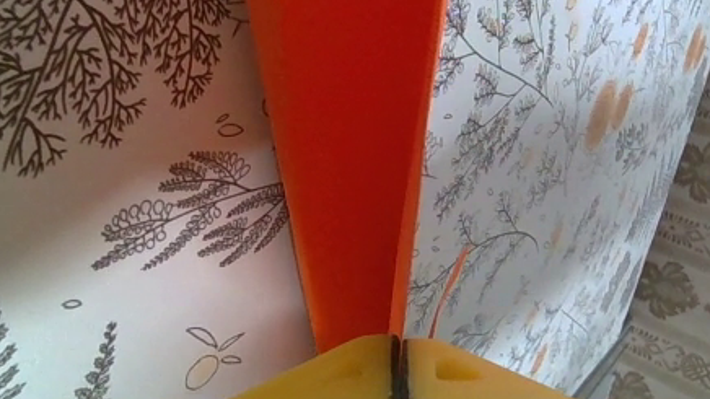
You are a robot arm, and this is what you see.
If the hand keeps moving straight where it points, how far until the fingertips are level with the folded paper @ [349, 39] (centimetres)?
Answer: 5.4
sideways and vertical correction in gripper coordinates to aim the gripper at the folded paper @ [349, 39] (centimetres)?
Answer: 0.9 to the left, then 3.4 up
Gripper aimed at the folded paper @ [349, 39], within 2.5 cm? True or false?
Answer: False
